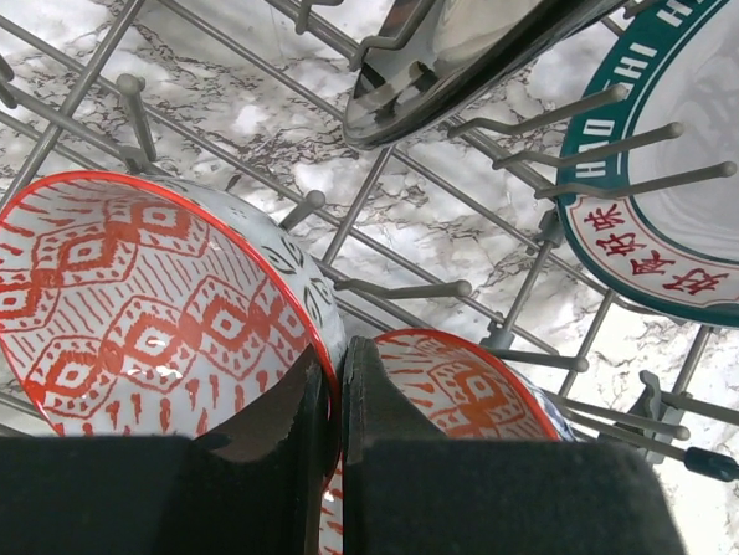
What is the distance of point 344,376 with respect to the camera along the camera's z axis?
0.112 m

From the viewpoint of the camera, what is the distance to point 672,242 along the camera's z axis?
0.174m

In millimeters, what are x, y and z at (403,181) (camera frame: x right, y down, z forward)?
(17, -48, 248)

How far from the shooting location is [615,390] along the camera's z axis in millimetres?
291

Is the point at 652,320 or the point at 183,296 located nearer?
the point at 183,296

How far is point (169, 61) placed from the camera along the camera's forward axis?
214 mm

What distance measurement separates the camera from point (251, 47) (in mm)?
224

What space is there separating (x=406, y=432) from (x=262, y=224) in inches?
2.78

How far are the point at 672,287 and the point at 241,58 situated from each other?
199mm

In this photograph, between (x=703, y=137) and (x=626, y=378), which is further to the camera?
(x=626, y=378)

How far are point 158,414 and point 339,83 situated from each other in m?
0.168

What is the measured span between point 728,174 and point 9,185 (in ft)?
0.849

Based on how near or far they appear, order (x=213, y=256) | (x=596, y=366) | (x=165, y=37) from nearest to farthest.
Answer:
1. (x=213, y=256)
2. (x=165, y=37)
3. (x=596, y=366)

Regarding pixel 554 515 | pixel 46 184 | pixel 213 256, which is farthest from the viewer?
pixel 213 256

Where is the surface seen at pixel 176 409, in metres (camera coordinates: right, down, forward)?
(-0.068, 0.046, 0.169)

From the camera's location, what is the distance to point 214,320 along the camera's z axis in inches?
6.59

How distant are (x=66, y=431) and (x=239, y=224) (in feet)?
0.342

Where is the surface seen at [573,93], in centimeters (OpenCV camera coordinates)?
(11.6, -10.5, 27.9)

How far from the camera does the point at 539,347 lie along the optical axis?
0.273 meters

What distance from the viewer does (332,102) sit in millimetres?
236

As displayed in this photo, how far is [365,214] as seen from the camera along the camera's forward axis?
0.794 feet

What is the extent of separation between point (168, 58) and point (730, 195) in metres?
0.228
